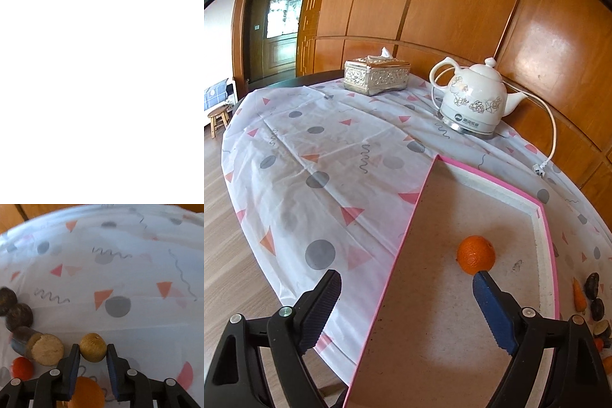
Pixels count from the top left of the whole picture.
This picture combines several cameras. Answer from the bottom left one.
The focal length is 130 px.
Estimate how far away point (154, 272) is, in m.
0.166
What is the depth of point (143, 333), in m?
0.136
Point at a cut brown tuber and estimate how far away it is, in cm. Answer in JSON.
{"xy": [41, 347], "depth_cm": 12.0}
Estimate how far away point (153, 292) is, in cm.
15.4
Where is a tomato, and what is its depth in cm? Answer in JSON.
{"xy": [22, 367], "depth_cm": 12.3}
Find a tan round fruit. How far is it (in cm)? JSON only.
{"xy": [93, 350], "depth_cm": 10.6}
